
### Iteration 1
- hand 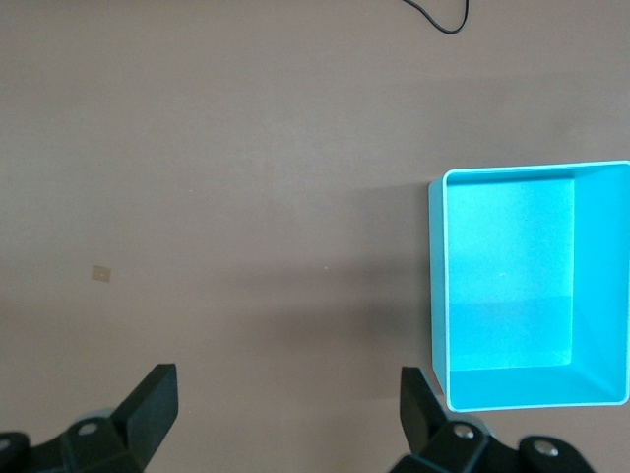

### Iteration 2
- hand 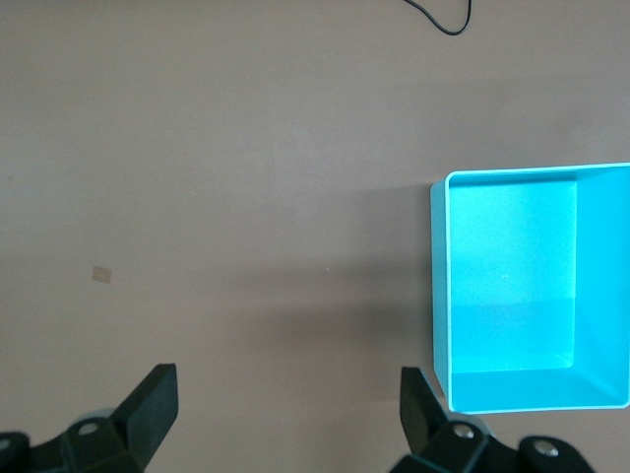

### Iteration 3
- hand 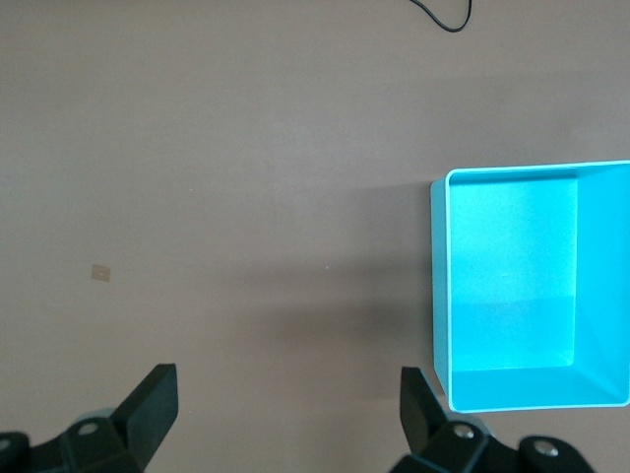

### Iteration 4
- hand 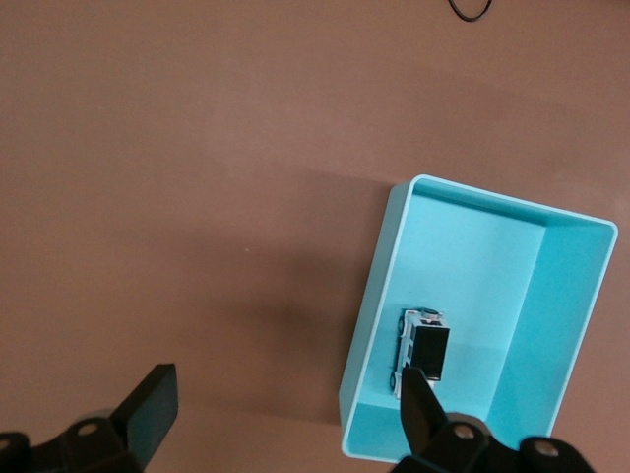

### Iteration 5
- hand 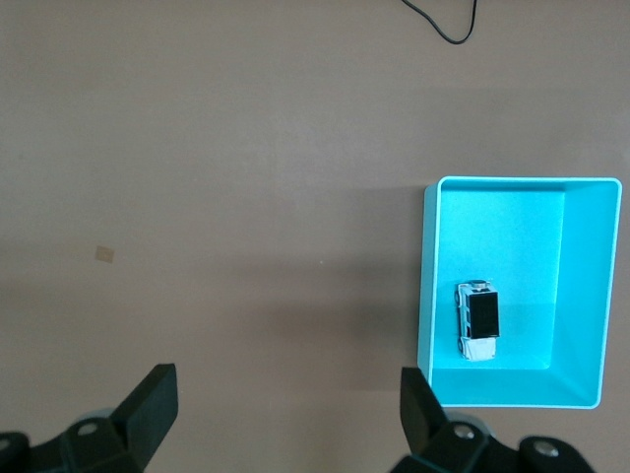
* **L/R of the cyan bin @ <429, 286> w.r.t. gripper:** right
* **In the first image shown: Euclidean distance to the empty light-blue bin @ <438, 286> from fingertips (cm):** 41
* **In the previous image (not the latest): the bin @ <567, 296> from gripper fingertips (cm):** 43
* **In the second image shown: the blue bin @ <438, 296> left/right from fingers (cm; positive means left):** -19
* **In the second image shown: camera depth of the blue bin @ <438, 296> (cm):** 55
